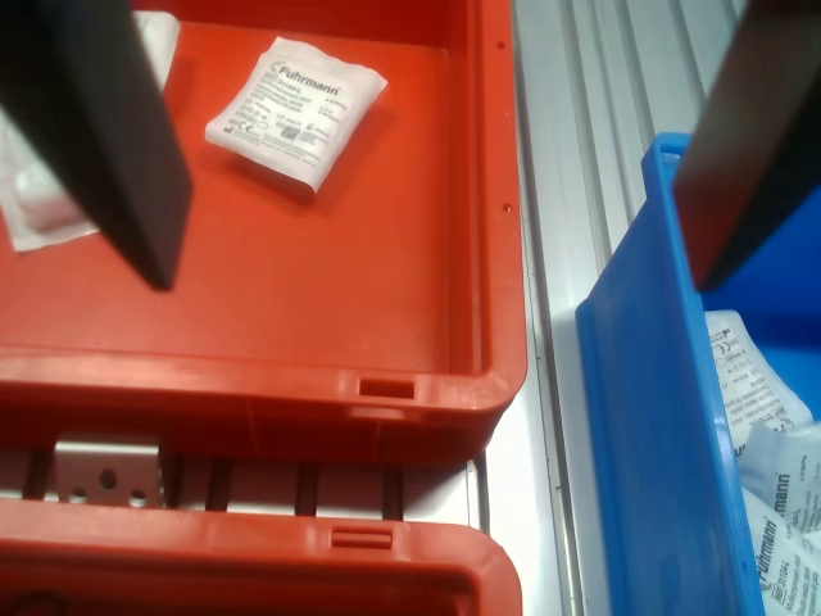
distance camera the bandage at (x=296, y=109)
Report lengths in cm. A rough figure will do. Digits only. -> 43
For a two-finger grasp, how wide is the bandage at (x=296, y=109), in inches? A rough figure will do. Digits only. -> 3
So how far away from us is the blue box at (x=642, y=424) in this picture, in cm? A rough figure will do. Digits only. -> 33
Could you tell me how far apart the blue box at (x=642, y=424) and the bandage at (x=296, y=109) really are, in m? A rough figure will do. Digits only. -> 0.25
